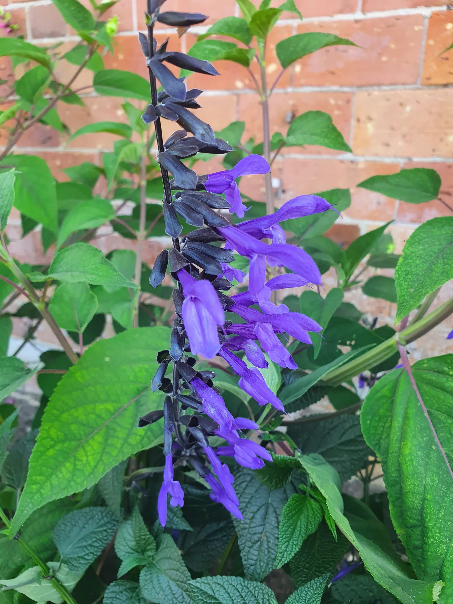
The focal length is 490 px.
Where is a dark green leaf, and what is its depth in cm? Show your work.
Location: (406, 184)
Edge pixels: (357, 184), (440, 184)
Size in pixels = 440 - 357 = 83 px
True size ≈ 6.5 cm
Depth = focal length × true size / size in pixels = 490 × 6.5 / 83 = 38.4 cm
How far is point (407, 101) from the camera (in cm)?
54.6
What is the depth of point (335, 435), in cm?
38.0
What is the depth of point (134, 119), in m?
0.462
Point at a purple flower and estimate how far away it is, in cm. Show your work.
Location: (201, 314)
Edge pixels: (183, 268), (209, 358)
Size in pixels = √((209 - 183)² + (358 - 268)²) = 94 px
True size ≈ 3.9 cm
Depth = focal length × true size / size in pixels = 490 × 3.9 / 94 = 20.3 cm
